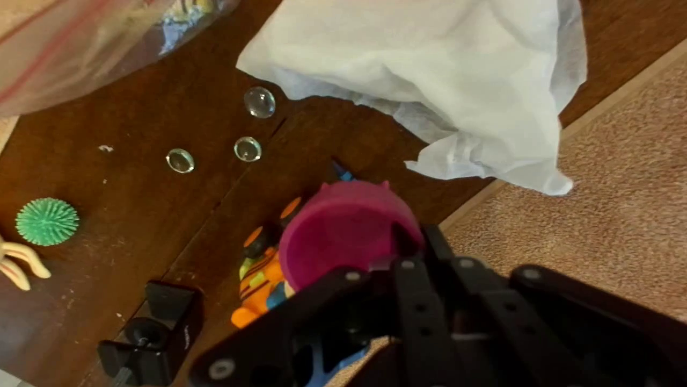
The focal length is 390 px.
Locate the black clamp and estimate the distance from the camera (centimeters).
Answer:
(163,338), 32.2 centimeters

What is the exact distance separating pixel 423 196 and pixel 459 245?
0.046 meters

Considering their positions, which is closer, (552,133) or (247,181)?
(552,133)

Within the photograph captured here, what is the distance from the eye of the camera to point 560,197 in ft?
0.841

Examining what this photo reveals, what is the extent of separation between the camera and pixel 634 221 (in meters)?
0.258

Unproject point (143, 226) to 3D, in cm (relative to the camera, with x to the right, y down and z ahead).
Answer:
(-17.2, 2.5, 33.3)

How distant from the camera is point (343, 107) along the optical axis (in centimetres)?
25.3

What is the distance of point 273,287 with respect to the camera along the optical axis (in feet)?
0.918

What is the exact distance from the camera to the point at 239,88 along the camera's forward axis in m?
0.256

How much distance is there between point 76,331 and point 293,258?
1.313ft

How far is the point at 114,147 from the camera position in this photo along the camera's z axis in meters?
0.294

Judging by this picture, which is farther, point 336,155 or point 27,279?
point 27,279

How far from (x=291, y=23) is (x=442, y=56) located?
0.275 feet

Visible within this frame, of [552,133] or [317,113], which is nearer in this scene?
[552,133]

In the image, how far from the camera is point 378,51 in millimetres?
205

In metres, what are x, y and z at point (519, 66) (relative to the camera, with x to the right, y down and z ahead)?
(0.086, -0.064, 0.195)

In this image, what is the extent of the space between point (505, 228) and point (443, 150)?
9.4 cm

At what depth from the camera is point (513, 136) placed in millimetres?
192
